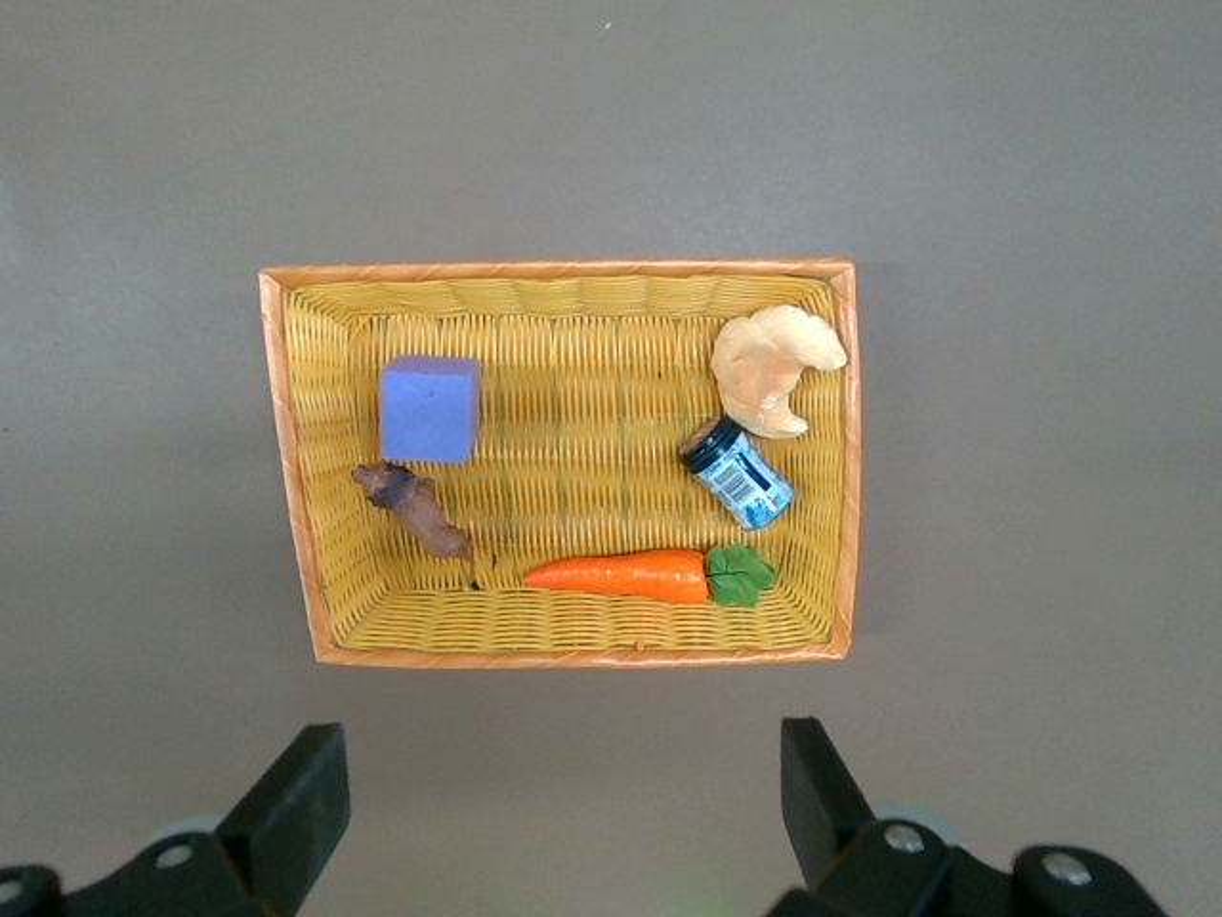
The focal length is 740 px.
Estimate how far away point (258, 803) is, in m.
0.12
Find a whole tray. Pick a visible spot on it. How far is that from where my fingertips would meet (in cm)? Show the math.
Where the fingertips would meet: pixel (567, 730), depth ≈ 16.4 cm
Whole tray: pixel (308, 497), depth ≈ 51.3 cm
Forward = object depth - fingertip depth = 51.3 - 16.4 = 34.9 cm
Right of the fingertips ≈ -20.3 cm
Down from the fingertips ≈ -3.5 cm
Total distance = √(forward² + right² + down²) = √(34.9² + (-20.3)² + (-3.5)²) = 40.5 cm
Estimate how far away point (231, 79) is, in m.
0.52
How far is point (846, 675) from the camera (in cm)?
60.9
